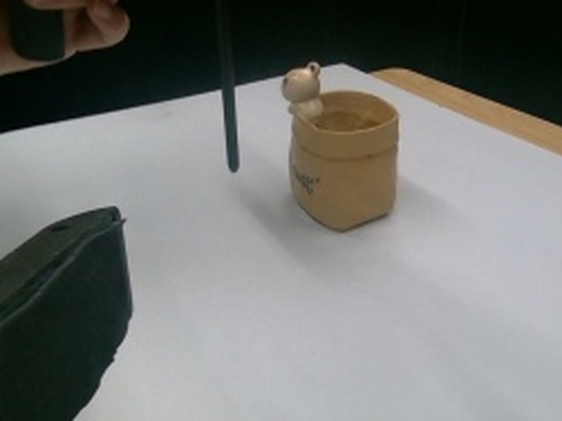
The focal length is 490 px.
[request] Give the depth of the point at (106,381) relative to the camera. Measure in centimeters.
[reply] 25.1
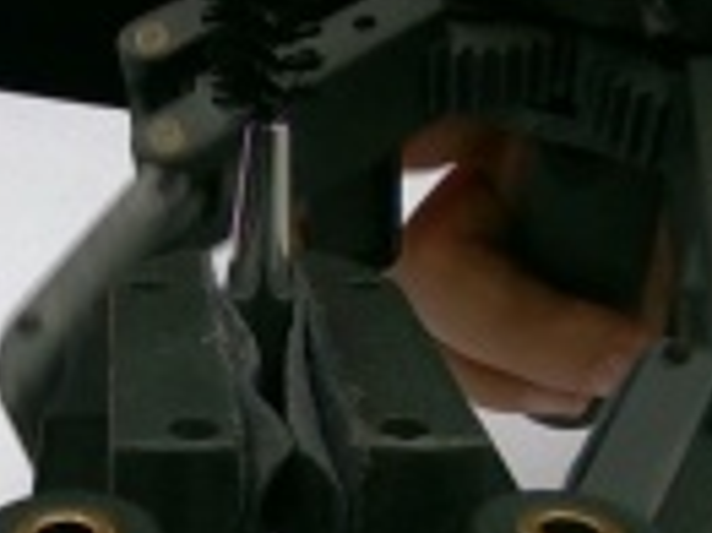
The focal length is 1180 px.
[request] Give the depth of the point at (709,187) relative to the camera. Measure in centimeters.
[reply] 14.9
